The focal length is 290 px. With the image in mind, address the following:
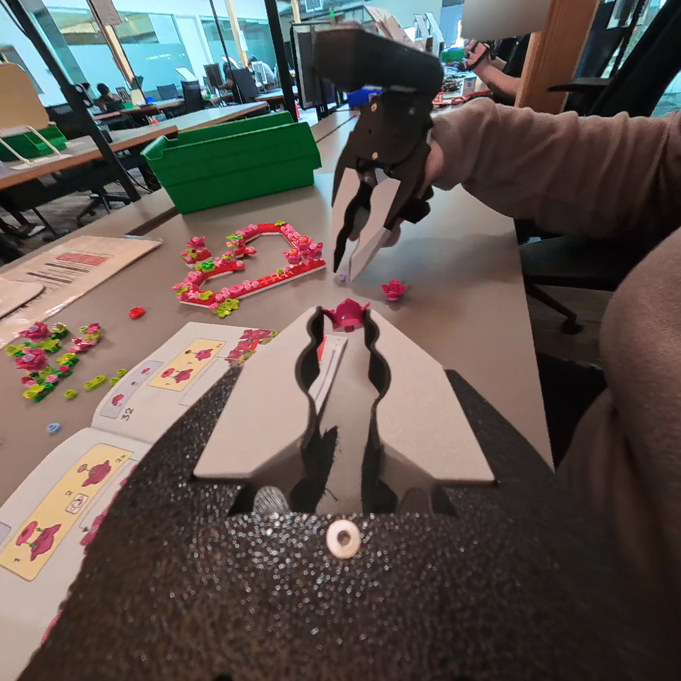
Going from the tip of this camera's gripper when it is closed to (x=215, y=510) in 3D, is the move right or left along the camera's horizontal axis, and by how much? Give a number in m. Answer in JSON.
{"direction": "left", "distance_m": 0.025}

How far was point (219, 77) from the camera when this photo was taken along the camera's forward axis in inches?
180.06

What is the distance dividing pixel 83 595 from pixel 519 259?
0.368 meters

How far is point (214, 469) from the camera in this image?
6.4 centimetres

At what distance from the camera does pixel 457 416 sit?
0.078 meters

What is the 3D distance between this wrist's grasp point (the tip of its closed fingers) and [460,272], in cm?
20.0

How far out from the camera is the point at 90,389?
0.244 meters

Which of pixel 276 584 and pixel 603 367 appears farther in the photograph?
pixel 603 367

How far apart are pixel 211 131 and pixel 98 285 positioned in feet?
1.485

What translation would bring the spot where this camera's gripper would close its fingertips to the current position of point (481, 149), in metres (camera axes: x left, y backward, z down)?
(-0.134, -0.119, -0.166)

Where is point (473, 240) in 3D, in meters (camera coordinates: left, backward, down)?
(-0.160, -0.342, -0.120)

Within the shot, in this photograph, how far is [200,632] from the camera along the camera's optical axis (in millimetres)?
40

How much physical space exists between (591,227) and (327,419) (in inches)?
13.13

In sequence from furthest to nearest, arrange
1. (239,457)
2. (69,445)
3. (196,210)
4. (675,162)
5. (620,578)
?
(196,210), (675,162), (69,445), (620,578), (239,457)

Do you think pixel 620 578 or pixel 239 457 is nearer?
pixel 239 457

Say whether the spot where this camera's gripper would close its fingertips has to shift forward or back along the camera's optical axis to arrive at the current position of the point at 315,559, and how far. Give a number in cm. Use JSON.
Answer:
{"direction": "back", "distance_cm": 10.5}

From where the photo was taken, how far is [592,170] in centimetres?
26.3

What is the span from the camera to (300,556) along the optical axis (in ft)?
0.156

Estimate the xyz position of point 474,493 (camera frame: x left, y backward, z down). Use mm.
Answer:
(-28, -61, 32)

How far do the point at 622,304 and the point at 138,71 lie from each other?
739.3 cm

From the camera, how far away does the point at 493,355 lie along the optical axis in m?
0.217

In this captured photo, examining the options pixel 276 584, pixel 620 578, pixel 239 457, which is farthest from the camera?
pixel 620 578

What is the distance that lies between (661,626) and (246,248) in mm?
443

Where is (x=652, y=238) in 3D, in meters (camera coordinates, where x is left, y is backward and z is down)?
(-0.312, -0.285, -0.102)

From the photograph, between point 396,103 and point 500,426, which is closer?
point 500,426

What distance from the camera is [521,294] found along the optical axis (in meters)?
0.262

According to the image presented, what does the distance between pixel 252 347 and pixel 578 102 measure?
1828 mm
